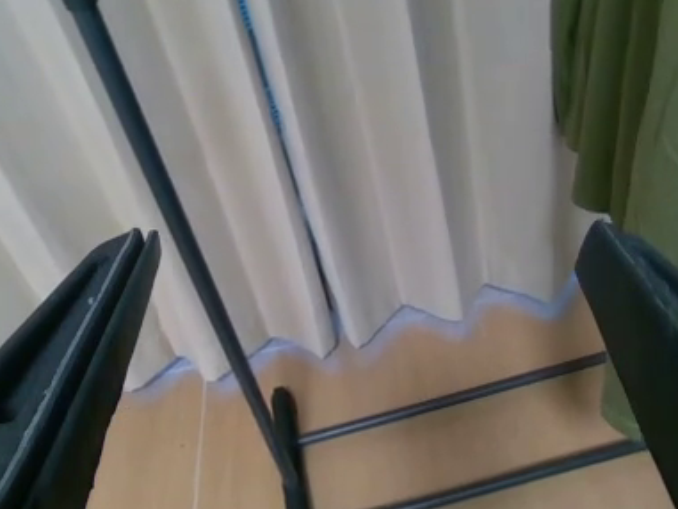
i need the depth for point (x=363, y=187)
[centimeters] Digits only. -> 85.2
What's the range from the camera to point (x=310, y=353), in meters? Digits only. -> 1.112
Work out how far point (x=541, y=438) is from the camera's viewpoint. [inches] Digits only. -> 36.0
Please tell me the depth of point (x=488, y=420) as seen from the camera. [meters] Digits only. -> 0.949
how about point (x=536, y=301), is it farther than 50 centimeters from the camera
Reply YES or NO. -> YES
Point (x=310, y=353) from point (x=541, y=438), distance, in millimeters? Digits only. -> 438
